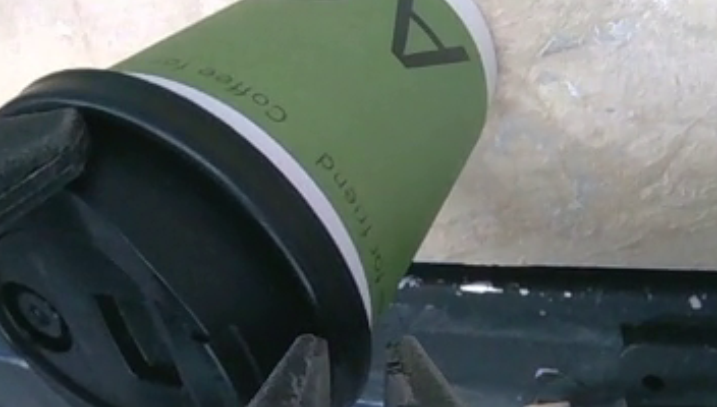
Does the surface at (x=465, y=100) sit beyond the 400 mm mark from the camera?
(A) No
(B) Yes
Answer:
(A) No
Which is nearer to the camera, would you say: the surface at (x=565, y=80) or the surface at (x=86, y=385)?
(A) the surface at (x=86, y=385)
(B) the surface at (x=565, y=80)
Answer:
(A) the surface at (x=86, y=385)
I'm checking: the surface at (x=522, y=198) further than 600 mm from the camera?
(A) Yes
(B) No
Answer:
(B) No
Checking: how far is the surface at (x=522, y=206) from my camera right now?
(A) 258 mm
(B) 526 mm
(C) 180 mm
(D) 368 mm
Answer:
(A) 258 mm
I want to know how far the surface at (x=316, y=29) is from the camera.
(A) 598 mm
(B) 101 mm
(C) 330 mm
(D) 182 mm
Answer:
(D) 182 mm
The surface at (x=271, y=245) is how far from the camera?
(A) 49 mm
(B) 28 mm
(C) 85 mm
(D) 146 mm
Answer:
(D) 146 mm
